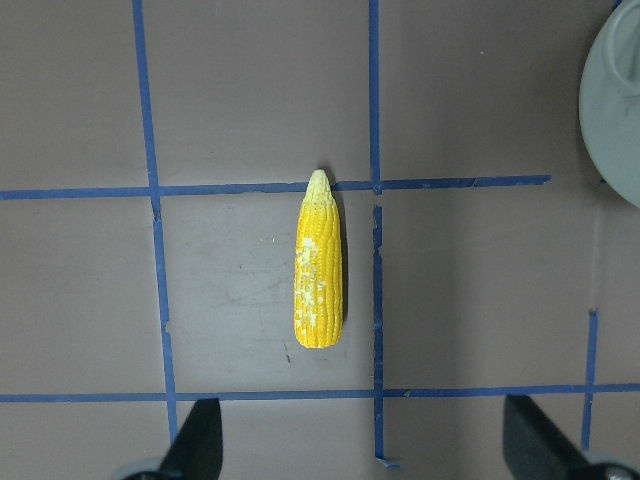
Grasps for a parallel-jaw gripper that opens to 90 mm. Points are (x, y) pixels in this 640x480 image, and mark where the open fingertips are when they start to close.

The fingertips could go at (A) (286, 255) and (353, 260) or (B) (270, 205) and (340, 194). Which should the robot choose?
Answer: A

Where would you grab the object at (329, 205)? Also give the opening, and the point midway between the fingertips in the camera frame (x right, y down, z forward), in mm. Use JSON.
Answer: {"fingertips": [[287, 257], [351, 257]], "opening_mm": 68, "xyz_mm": [-9, 19, 490]}

